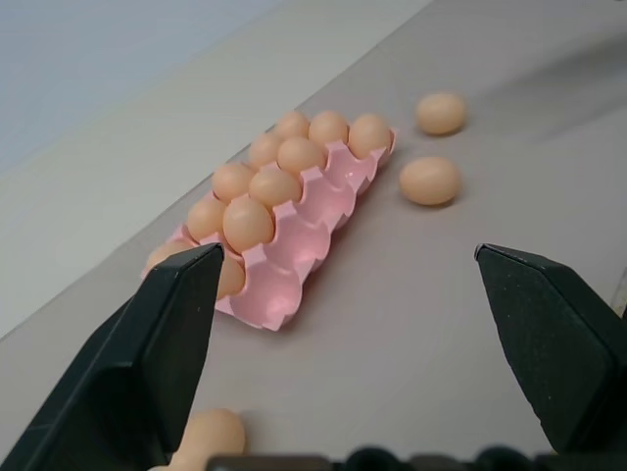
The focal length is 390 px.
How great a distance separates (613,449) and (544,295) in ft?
0.087

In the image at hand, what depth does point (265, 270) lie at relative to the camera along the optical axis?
0.269 meters

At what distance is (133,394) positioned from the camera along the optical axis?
0.199 feet

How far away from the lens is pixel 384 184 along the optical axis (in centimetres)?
34.2

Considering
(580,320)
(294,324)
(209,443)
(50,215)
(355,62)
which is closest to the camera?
(580,320)

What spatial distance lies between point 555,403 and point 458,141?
320 millimetres

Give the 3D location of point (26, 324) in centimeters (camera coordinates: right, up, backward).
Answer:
(-25.0, -7.5, -33.2)

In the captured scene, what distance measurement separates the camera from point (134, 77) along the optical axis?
69.5cm

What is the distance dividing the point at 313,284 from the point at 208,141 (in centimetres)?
29.1

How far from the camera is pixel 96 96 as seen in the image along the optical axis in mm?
660

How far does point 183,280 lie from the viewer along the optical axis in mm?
74

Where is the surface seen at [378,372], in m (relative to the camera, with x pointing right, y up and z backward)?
(0.037, -0.078, -0.223)

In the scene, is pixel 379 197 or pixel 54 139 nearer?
pixel 379 197

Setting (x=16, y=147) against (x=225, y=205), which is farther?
(x=16, y=147)

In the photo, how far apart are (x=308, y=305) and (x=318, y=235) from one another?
52 mm

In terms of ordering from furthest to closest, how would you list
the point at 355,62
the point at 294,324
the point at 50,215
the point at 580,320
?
the point at 355,62
the point at 50,215
the point at 294,324
the point at 580,320

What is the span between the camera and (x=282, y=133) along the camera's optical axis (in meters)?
0.381

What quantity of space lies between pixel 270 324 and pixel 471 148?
23.7 centimetres

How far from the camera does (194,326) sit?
79 mm

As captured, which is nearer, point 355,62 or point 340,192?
point 340,192

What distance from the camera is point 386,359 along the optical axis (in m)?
0.227

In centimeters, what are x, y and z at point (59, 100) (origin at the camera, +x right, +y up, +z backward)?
(-41.5, 22.4, -61.9)

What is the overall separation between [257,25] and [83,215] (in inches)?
22.46
